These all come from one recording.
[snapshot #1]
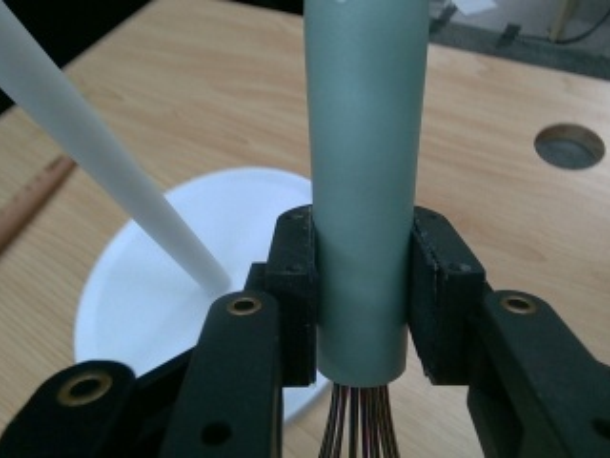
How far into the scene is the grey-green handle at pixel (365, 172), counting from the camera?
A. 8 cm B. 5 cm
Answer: A. 8 cm
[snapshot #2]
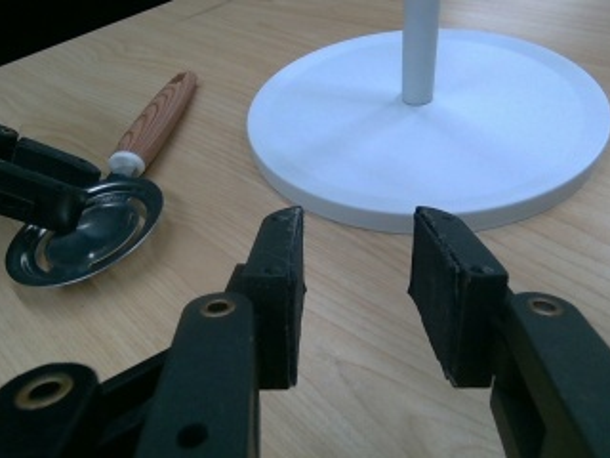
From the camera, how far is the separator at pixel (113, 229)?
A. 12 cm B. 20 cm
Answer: B. 20 cm
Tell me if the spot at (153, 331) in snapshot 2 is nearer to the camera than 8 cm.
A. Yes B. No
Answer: B. No
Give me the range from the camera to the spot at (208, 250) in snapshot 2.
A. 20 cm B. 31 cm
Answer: A. 20 cm
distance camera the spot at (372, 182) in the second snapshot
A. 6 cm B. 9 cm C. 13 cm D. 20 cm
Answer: D. 20 cm
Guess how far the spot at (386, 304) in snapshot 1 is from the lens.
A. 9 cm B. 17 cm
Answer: A. 9 cm
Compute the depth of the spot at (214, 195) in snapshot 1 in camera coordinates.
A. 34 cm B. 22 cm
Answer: A. 34 cm
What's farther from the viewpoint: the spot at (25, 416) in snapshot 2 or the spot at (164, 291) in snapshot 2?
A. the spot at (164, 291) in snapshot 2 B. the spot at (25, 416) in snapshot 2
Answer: A. the spot at (164, 291) in snapshot 2
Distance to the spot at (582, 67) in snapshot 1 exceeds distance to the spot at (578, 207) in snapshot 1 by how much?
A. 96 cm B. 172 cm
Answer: A. 96 cm
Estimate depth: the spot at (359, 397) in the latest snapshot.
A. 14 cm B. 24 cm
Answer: A. 14 cm
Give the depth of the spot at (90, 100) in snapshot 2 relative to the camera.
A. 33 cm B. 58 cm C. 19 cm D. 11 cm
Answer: A. 33 cm
